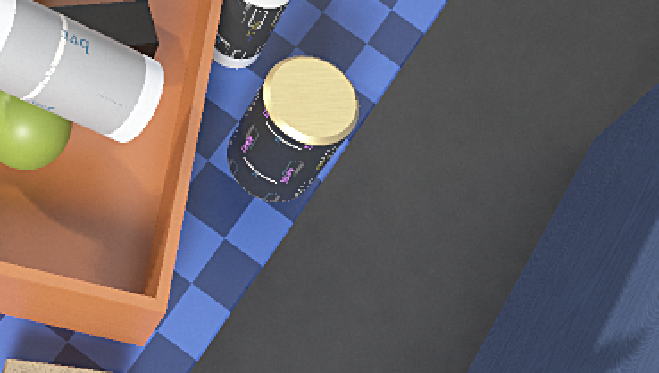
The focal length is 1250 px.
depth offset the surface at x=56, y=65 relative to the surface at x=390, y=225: -94.4 cm
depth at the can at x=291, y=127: 89.5 cm
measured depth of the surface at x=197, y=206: 96.8 cm
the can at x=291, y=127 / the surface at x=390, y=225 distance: 88.4 cm
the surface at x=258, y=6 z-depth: 95.0 cm
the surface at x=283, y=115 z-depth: 89.7 cm
